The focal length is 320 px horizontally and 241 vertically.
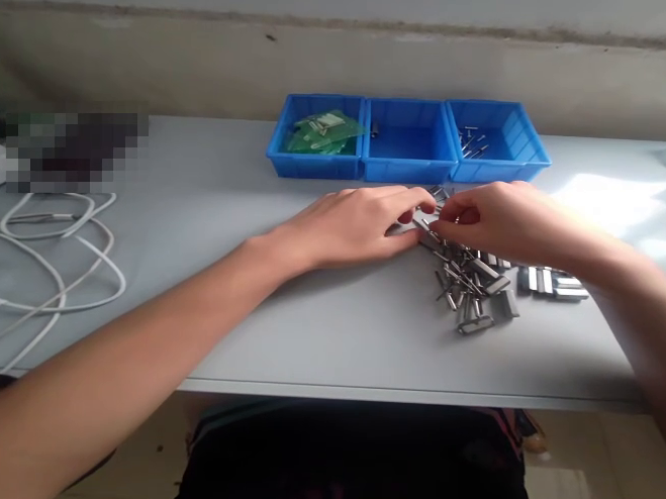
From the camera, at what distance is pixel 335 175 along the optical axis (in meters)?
0.339

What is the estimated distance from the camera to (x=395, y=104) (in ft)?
1.185

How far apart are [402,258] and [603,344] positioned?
184 mm

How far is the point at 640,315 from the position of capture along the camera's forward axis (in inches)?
7.33

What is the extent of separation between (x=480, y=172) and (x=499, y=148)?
87 mm

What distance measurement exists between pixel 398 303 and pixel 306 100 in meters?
0.329

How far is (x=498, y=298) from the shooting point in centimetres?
27.2

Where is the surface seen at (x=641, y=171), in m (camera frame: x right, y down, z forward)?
(0.489, -0.161, 0.440)

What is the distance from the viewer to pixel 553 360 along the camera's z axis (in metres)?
0.256

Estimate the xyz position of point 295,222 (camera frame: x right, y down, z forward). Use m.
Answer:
(-0.030, -0.030, 0.266)

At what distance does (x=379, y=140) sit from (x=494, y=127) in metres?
0.160

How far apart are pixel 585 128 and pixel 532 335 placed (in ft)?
1.407

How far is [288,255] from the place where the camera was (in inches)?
9.38

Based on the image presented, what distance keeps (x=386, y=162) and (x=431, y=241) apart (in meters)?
0.114

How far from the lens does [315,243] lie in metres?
0.242

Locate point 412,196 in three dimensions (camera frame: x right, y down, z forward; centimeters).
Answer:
(6.5, -5.8, 25.2)

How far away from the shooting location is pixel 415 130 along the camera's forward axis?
14.85 inches

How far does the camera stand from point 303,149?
0.327 meters

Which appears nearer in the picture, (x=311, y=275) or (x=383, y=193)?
(x=383, y=193)
